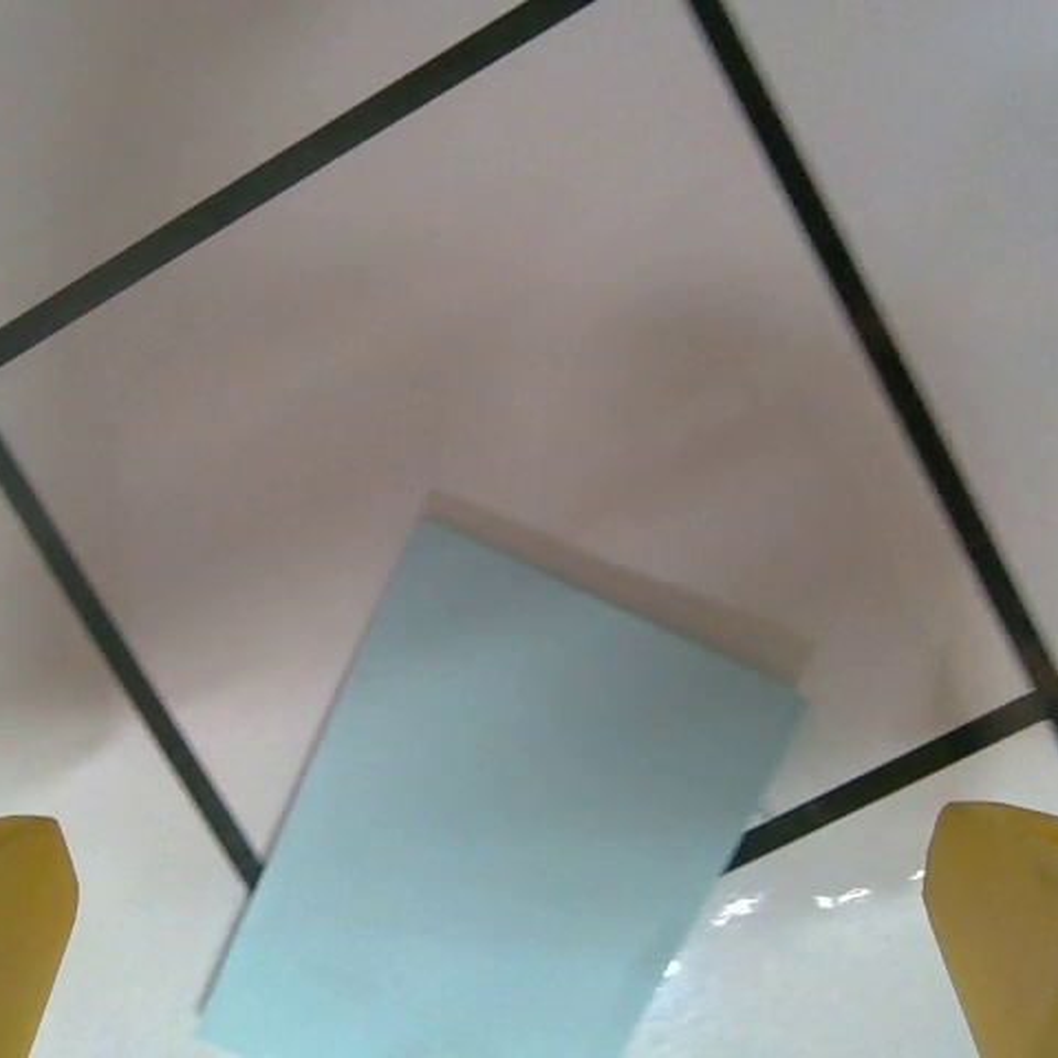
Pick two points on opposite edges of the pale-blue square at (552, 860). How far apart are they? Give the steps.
Actual size ≈ 5.4 cm
Edge pixels: (309, 756), (694, 922)
Apparent size = √((694 - 309)² + (922 - 756)²) = 419 px
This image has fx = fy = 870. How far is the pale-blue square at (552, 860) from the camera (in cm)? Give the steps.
Distance = focal length × actual size / apparent size = 870 × 5.4 / 419 = 11.2 cm
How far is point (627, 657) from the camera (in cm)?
10.8
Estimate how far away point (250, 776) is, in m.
0.112
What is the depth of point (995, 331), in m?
0.101
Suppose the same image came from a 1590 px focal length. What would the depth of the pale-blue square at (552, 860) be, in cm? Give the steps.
Distance = focal length × actual size / apparent size = 1590 × 5.4 / 419 = 20.5 cm
